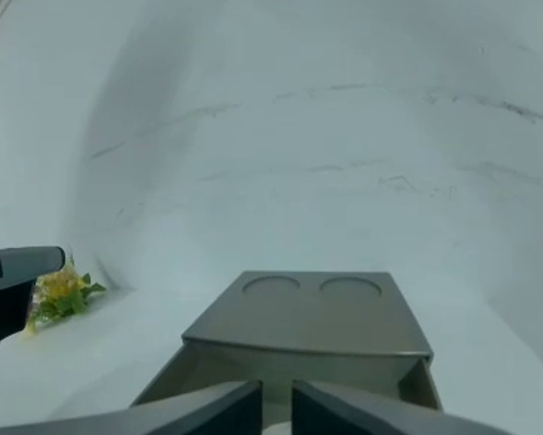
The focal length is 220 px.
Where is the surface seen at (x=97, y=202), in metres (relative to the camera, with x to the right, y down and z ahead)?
(-0.328, -0.043, 0.376)

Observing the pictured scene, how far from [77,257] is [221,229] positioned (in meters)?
0.39

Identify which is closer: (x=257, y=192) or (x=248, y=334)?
(x=248, y=334)

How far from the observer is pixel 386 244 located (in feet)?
0.87

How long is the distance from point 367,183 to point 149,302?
37.6 centimetres

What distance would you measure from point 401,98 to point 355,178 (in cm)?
11.2

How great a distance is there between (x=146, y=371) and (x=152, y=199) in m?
0.25

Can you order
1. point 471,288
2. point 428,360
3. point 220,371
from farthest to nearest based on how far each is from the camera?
point 471,288, point 220,371, point 428,360

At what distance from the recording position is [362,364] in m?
0.14

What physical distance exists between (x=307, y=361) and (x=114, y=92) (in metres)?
0.48

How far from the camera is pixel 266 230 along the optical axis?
302 millimetres

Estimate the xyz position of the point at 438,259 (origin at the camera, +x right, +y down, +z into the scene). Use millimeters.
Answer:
(219, 45, 251)

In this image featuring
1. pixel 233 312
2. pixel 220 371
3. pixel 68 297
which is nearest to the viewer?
pixel 220 371

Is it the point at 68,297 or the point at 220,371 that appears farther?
the point at 68,297

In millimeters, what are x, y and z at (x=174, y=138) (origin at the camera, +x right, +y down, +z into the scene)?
(-138, -117, 315)

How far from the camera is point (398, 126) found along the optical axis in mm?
245

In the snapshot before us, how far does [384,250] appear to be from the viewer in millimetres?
267

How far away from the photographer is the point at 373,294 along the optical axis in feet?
0.72

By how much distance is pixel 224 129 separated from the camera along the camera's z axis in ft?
0.97

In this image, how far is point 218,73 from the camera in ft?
0.94

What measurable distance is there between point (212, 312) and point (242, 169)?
18.1 centimetres

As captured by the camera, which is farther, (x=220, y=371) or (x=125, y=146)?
(x=125, y=146)

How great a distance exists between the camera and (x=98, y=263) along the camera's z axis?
404 millimetres
